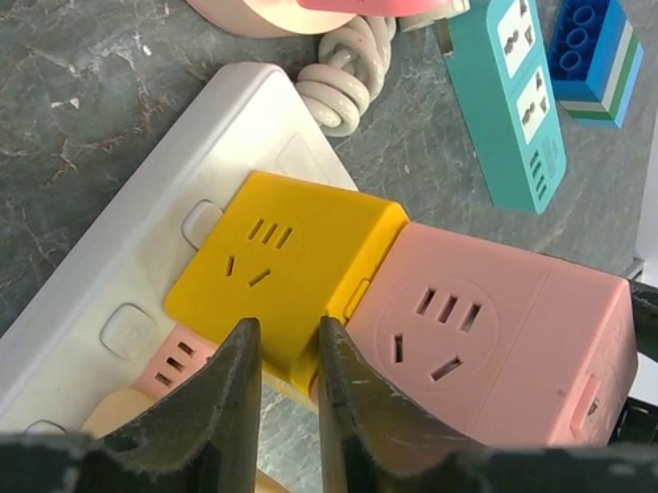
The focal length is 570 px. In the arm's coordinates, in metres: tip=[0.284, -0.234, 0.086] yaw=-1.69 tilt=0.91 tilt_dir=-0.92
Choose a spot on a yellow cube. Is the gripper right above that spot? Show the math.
Yellow cube: at (286, 262)
Spot straight below the gripper: (216, 299)
Gap right in the picture ≈ 0.013 m
Gap up in the picture ≈ 0.013 m
Picture right, in the arm's axes = (cos(yaw), sin(yaw)) = (cos(-1.69), sin(-1.69)) = (-0.119, -0.993)
Picture up, in the arm's axes = (-sin(yaw), cos(yaw)) = (0.993, -0.119)
Move = gap right * picture right + gap up * picture up = 0.013 * (-0.119, -0.993) + 0.013 * (0.993, -0.119) = (0.011, -0.014) m
Goal = tip + move = (0.284, -0.234) + (0.011, -0.014) = (0.295, -0.248) m
Length of the move = sqrt(0.011^2 + (-0.014)^2) = 0.018 m
Lined up (within 0.02 m)? 0.018 < 0.02, so yes
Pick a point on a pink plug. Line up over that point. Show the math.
Pink plug: at (492, 326)
Spot straight below the gripper: (216, 299)
Gap right in the picture ≈ 0.024 m
Gap up in the picture ≈ 0.007 m, after correcting for the viewing angle (in raw pixels, the point is below the landing spot)
Picture right, in the arm's axes = (cos(yaw), sin(yaw)) = (cos(-1.69), sin(-1.69)) = (-0.119, -0.993)
Picture up, in the arm's axes = (-sin(yaw), cos(yaw)) = (0.993, -0.119)
Move = gap right * picture right + gap up * picture up = 0.024 * (-0.119, -0.993) + 0.007 * (0.993, -0.119) = (0.004, -0.025) m
Goal = tip + move = (0.284, -0.234) + (0.004, -0.025) = (0.288, -0.259) m
Length of the move = sqrt(0.004^2 + (-0.025)^2) = 0.025 m
Lined up before the move (within 0.02 m)? 0.025 >= 0.02, so no
